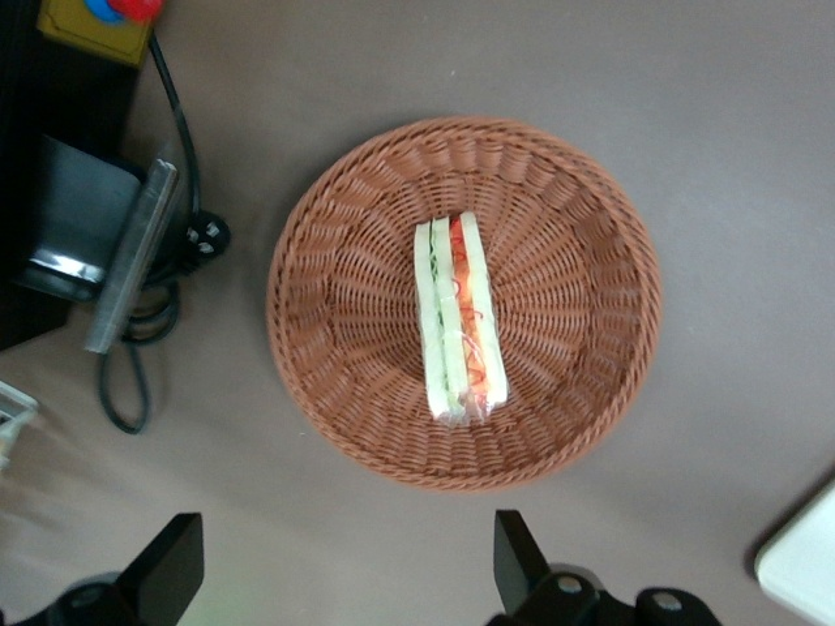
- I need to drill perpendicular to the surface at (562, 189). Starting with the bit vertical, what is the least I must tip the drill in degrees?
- approximately 54°
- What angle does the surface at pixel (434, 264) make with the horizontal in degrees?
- approximately 48°
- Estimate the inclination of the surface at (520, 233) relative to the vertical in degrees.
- approximately 82°
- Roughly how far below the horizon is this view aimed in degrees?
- approximately 74°
